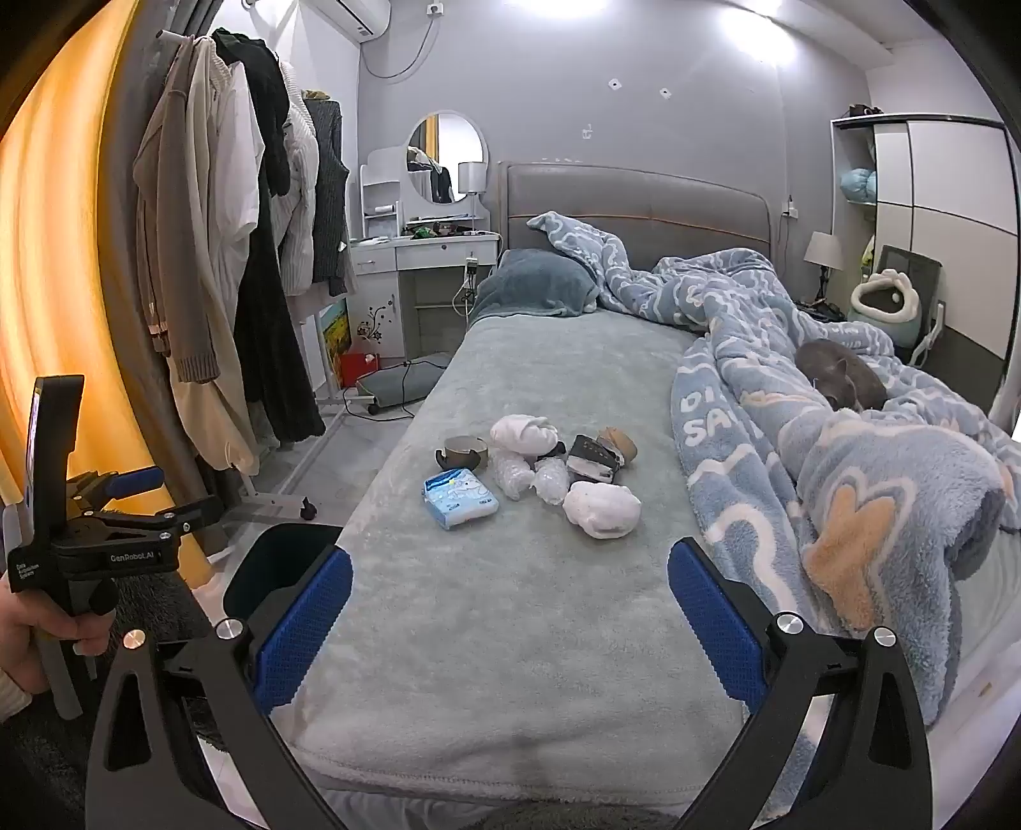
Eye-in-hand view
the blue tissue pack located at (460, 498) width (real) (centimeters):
6.1
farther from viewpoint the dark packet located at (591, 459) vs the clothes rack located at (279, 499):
clothes rack
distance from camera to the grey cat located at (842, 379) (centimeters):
55.0
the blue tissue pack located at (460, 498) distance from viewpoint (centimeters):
37.5
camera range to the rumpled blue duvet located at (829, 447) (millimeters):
237
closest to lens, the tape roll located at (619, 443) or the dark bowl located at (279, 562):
tape roll
